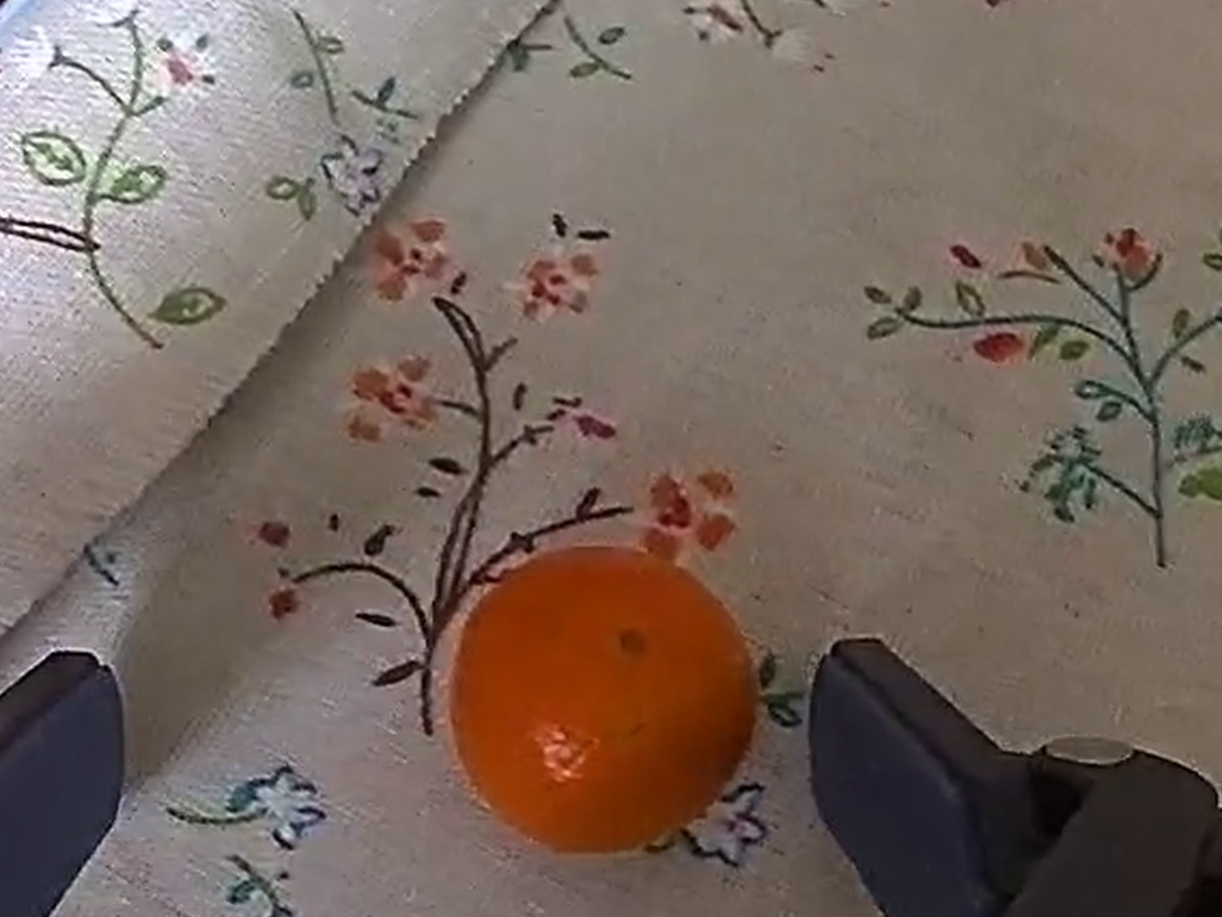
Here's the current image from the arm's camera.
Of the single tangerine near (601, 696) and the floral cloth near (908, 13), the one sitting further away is the floral cloth.
